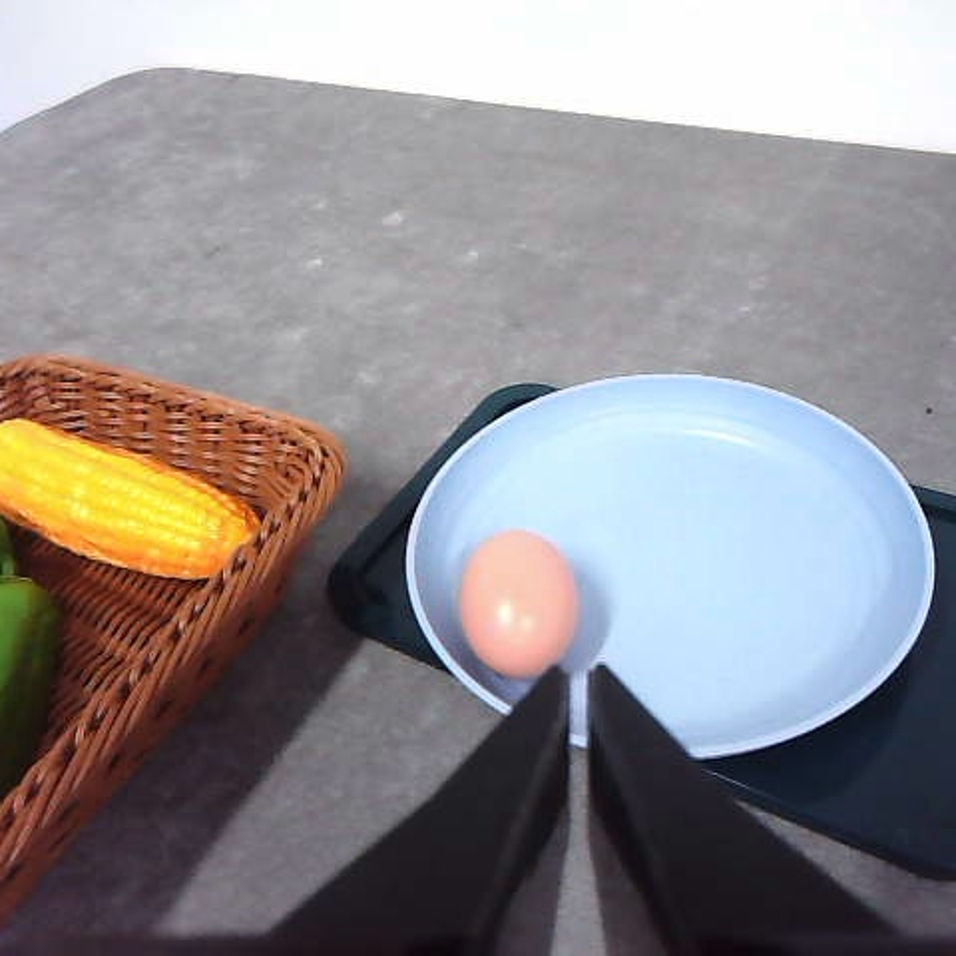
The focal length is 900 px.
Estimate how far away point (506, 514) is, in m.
0.387
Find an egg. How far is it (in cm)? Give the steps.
Pixel: (520, 598)
Endpoints: (518, 530), (518, 676)
Apparent span = 676 − 530 = 146 px
Actual span ≈ 5.2 cm
Depth = focal length × actual span ÷ apparent span = 900 × 5.2 ÷ 146 = 32.1 cm
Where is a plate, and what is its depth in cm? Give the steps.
Pixel: (745, 546)
Endpoints: (420, 500), (925, 616)
Apparent span = √((925 − 420)² + (616 − 500)²) = 518 px
Actual span ≈ 19.6 cm
Depth = focal length × actual span ÷ apparent span = 900 × 19.6 ÷ 518 = 34.1 cm
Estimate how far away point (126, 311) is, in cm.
55.6
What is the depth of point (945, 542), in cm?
37.2
